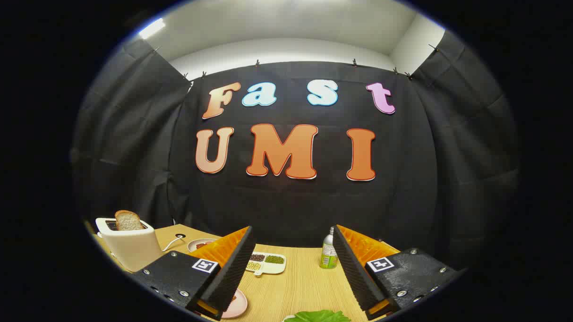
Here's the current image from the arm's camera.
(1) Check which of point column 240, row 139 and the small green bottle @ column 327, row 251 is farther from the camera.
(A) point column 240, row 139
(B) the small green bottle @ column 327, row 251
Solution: A
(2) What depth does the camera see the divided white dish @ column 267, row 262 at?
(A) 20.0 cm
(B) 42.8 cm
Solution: B
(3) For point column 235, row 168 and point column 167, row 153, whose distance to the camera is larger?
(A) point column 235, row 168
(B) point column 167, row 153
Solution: B
